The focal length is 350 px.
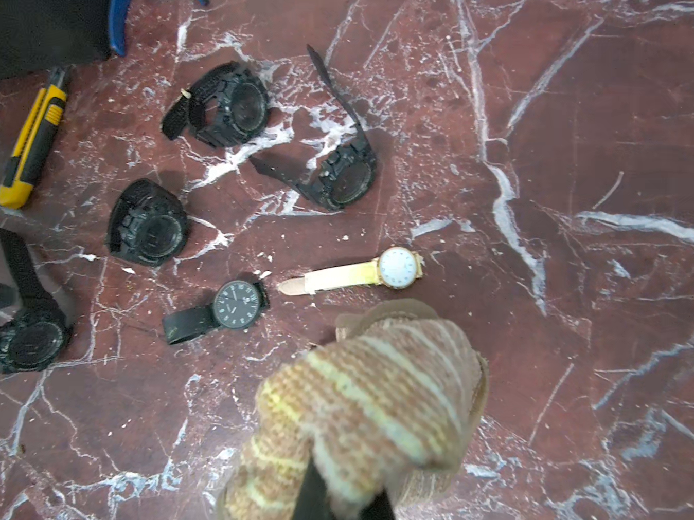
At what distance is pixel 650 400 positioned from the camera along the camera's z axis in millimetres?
236

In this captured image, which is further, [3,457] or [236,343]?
[3,457]

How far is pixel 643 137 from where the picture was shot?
264 millimetres

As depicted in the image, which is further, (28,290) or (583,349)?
(28,290)

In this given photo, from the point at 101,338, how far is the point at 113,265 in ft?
0.218

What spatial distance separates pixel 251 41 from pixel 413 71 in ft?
0.570

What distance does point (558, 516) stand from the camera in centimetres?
23.5

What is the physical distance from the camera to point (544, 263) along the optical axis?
0.263 meters

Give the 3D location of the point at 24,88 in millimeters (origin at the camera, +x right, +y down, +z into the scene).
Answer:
(-396, -197, 411)

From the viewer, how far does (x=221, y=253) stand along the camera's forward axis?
0.318 m

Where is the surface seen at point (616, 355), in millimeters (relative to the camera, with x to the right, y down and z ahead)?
(185, 61, 244)

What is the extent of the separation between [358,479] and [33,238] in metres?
0.456

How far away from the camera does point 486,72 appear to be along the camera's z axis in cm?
29.8

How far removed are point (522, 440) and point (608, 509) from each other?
0.059 m

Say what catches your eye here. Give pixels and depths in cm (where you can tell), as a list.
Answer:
- utility knife (34, 145): 36.8 cm
- cloth (368, 402)
- gold watch (396, 266): 27.2 cm

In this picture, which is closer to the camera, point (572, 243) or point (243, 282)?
point (572, 243)

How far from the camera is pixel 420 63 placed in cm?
31.2

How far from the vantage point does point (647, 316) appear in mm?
244
